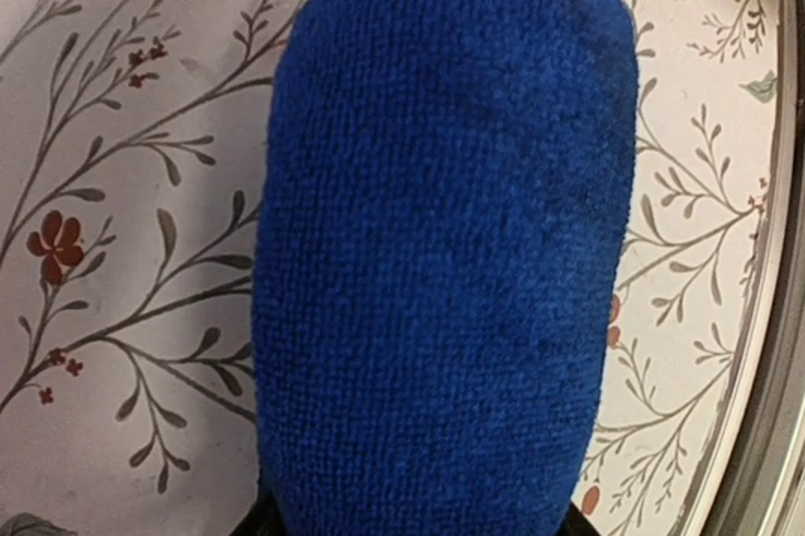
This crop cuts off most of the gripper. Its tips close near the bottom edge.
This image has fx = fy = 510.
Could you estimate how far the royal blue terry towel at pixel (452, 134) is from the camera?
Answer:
around 5.6 centimeters
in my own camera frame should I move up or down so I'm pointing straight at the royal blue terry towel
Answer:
up
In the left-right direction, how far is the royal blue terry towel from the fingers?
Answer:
right by 0.4 centimeters
